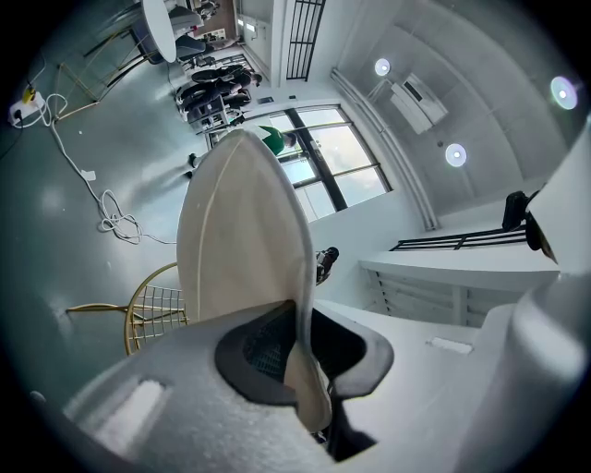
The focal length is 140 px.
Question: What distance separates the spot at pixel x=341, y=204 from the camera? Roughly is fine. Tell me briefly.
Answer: It's about 3.1 m away.

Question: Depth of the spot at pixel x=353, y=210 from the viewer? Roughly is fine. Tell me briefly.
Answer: Maybe 2.9 m.

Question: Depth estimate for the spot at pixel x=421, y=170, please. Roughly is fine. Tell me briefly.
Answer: Depth: 2.8 m.

